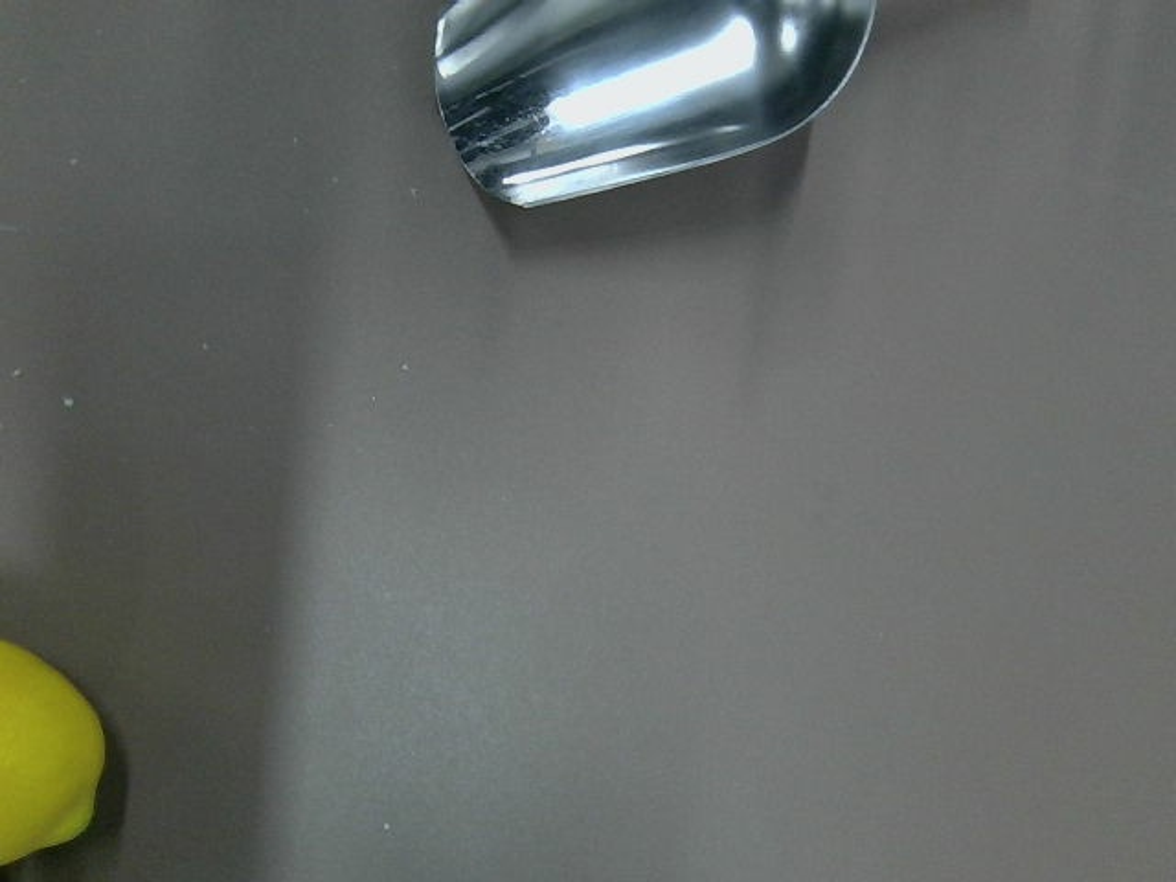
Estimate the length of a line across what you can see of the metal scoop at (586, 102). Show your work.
Physical size: about 13.0 cm
Edge pixels: (440, 102), (827, 102)
Apparent size = 827 - 440 = 387 px
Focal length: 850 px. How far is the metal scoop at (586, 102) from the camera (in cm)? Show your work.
Depth = focal length * physical size / apparent size = 850 * 13.0 / 387 = 28.6 cm
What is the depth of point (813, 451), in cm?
33.5
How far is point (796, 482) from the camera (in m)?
0.34
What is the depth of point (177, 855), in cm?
32.9
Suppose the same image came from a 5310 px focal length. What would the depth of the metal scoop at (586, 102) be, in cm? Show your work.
Depth = focal length * physical size / apparent size = 5310 * 13.0 / 387 = 178.4 cm
